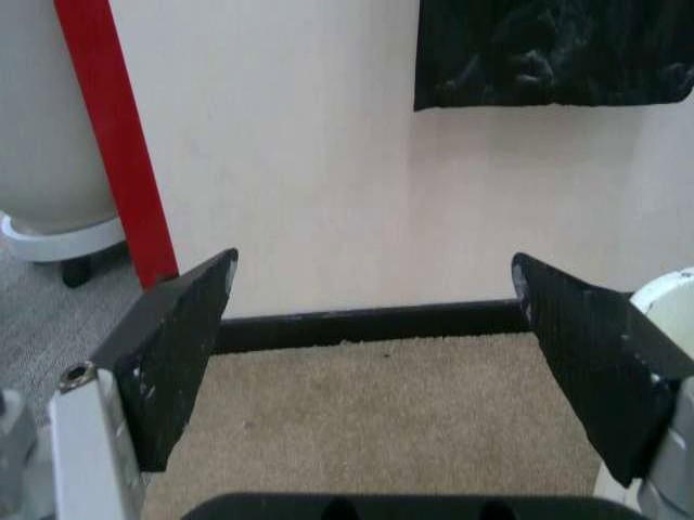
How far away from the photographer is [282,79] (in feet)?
1.498

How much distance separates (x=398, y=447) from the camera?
0.480 meters

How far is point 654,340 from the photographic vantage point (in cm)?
8.0

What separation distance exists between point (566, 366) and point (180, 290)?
108 mm

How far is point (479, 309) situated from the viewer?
0.593 metres

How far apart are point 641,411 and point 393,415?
46.4 centimetres

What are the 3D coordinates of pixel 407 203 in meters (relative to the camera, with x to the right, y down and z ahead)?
(0.093, -0.066, 0.522)

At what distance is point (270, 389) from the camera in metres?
0.560

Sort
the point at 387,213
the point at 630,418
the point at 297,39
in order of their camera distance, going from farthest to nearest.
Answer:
the point at 387,213 > the point at 297,39 > the point at 630,418

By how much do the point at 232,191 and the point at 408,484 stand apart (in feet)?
1.268

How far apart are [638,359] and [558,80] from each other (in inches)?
15.92

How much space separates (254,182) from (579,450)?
52.5cm

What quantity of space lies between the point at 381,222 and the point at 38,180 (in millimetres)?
689

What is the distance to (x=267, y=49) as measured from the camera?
0.443m

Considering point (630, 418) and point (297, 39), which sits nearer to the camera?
point (630, 418)

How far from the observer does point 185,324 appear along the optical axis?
0.092 metres

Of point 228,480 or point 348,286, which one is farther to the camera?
point 348,286

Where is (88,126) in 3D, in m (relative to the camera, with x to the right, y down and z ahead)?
(-0.505, -0.201, 0.687)

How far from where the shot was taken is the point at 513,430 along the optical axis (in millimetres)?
489

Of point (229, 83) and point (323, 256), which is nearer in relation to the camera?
point (229, 83)

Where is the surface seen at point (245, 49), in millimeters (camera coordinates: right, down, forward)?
(-125, -202, 443)

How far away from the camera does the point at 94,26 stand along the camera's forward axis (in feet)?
1.825

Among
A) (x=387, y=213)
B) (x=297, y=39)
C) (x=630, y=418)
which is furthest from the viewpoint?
(x=387, y=213)
